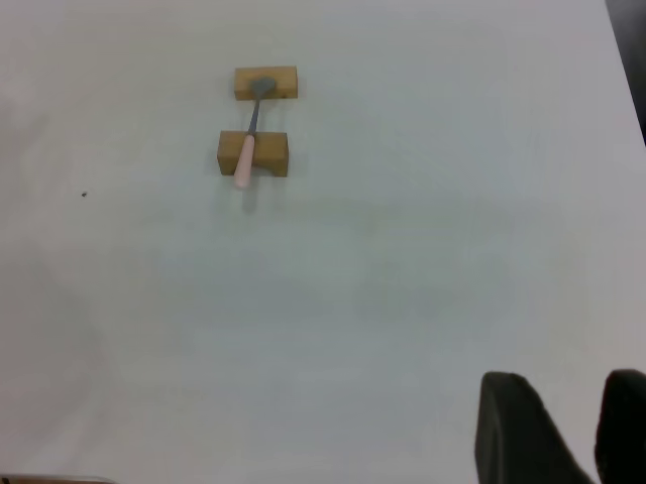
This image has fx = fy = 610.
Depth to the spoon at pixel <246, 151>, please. It's about 53.7 cm away.
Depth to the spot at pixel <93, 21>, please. It's about 65.4 cm away.
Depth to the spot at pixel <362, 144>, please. It's about 58.3 cm away.
